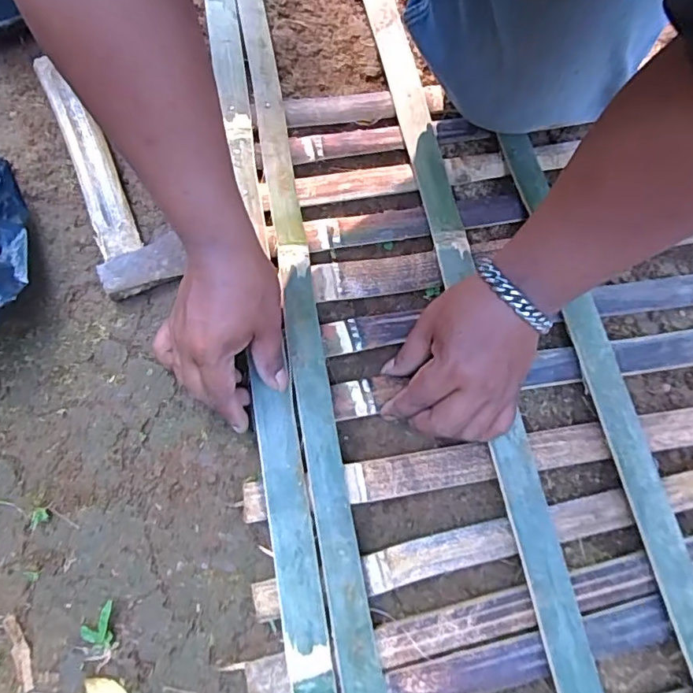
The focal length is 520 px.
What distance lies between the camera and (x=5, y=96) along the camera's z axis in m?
0.470

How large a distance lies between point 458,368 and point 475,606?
174mm

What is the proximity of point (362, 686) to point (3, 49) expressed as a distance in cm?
65.4

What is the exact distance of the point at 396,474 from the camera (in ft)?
1.422

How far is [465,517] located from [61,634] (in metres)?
0.317

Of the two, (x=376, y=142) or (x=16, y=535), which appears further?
(x=376, y=142)

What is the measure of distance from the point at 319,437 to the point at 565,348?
227mm

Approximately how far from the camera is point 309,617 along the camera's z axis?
39.7cm

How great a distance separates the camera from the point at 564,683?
413mm

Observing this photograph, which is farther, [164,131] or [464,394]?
[464,394]

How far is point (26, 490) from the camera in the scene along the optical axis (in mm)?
408

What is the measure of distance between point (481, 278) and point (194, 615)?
332 mm

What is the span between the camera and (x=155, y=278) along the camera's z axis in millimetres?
436

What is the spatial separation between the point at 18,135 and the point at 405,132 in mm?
387

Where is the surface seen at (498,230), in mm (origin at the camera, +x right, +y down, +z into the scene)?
(143, -116, 507)

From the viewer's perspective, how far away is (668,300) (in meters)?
0.500

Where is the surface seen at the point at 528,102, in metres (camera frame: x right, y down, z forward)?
(0.151, -0.208, 0.433)

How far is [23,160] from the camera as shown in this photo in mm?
458

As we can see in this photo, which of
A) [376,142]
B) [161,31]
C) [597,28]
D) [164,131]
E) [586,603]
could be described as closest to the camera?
[161,31]

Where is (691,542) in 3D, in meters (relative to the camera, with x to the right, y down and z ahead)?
(0.256, 0.141, 0.453)

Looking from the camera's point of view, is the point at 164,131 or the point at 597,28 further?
the point at 597,28

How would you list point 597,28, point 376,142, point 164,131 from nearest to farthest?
1. point 164,131
2. point 597,28
3. point 376,142

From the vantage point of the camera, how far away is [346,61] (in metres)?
0.530
